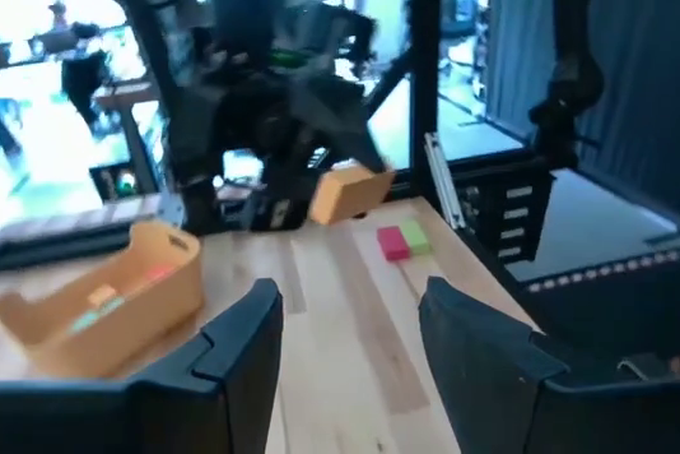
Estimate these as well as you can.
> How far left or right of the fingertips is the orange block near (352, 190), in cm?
1.4 cm to the right
